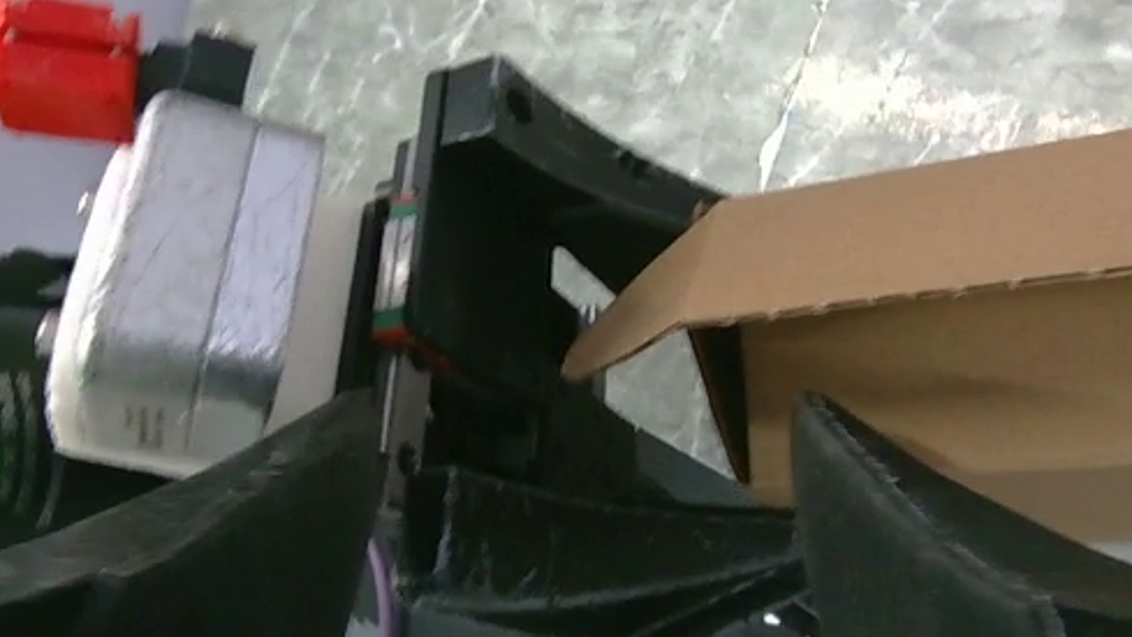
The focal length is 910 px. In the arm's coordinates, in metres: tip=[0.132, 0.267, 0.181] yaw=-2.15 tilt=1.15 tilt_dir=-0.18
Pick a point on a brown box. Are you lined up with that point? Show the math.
Brown box: at (1089, 325)
Spot straight below the gripper: (969, 417)
Error right in the picture ~ 0.064 m
Error up in the picture ~ 0.015 m
Picture right, in the arm's axes = (cos(yaw), sin(yaw)) = (cos(-2.15), sin(-2.15)) = (-0.547, -0.837)
Picture up, in the arm's axes = (-sin(yaw), cos(yaw)) = (0.837, -0.547)
Move = error right * picture right + error up * picture up = 0.064 * (-0.547, -0.837) + 0.015 * (0.837, -0.547) = (-0.022, -0.062) m
Goal = tip + move = (0.132, 0.267) + (-0.022, -0.062) = (0.110, 0.205) m
Length of the move = sqrt((-0.022)**2 + (-0.062)**2) = 0.066 m
Lined up (within 0.02 m)? 0.066 >= 0.02, so no
